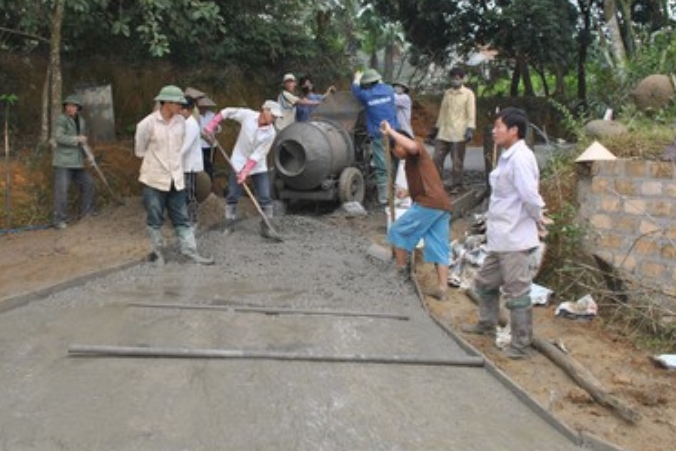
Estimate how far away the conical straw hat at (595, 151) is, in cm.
689.8
